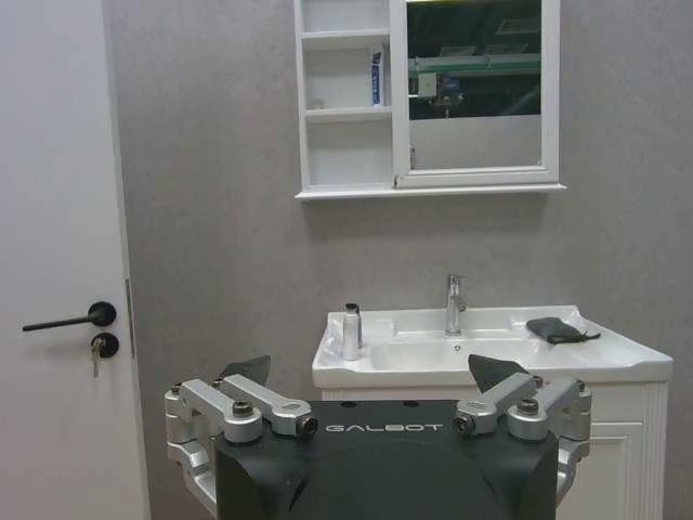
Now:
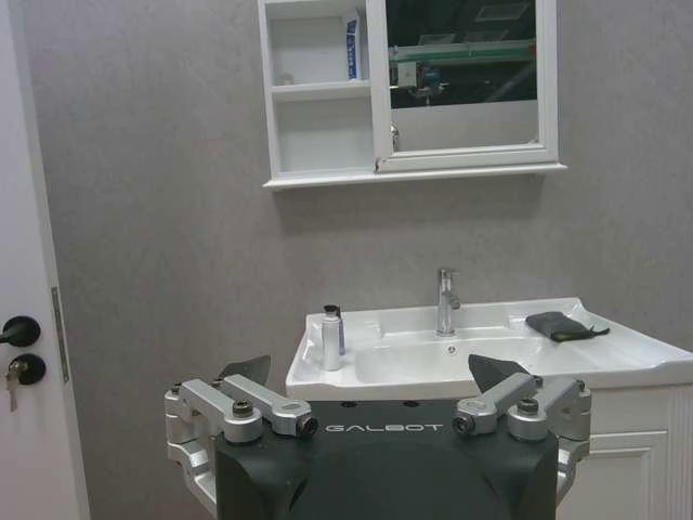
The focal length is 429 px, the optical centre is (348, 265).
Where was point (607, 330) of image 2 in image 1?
[598, 335]
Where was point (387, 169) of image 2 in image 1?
[404, 185]
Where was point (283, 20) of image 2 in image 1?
[316, 50]
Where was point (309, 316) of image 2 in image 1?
[330, 314]
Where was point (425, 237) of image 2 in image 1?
[436, 246]
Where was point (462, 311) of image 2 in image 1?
[469, 314]
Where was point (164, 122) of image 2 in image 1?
[208, 139]
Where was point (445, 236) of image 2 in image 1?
[455, 246]
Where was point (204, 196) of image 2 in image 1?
[241, 204]
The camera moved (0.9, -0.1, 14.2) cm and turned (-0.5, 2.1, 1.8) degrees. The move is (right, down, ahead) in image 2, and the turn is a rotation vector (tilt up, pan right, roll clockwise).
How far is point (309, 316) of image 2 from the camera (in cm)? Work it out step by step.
Match in image 1: (330, 314)
Lens distortion: small
With the camera's turn undone = (330, 314) rotated by (0.5, -2.1, -1.8) degrees = (316, 311)
Shift in x = 316 − 309 = 7 px, too small to triangulate
Depth by eye ≈ 121.6 cm
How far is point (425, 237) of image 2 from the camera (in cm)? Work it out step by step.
Match in image 1: (436, 246)
Lens distortion: small
With the camera's turn undone = (436, 246) rotated by (0.5, -2.1, -1.8) degrees = (419, 240)
Shift in x = 419 − 425 = -6 px, too small to triangulate
Depth by eye ≈ 120.5 cm
